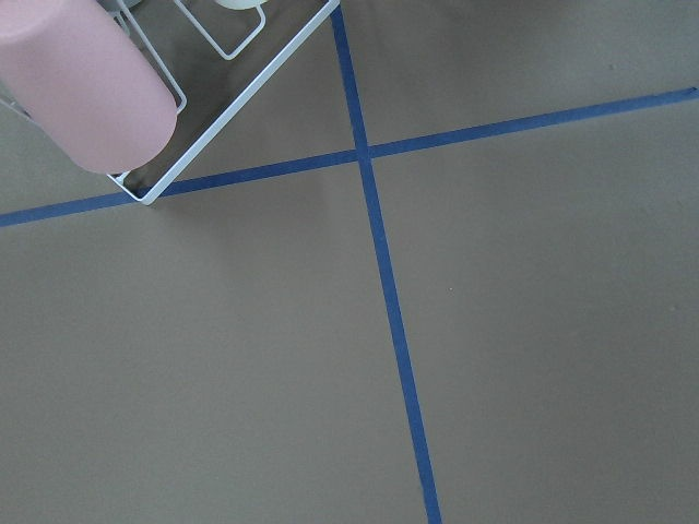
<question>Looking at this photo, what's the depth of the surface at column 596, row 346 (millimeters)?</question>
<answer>380</answer>
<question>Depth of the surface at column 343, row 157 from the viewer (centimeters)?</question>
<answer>39.7</answer>
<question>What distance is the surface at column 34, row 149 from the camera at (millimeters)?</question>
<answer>400</answer>
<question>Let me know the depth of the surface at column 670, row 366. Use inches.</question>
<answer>14.9</answer>
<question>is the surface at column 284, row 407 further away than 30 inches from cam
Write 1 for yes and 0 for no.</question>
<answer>0</answer>
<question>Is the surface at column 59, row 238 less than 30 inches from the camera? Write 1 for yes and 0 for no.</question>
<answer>1</answer>
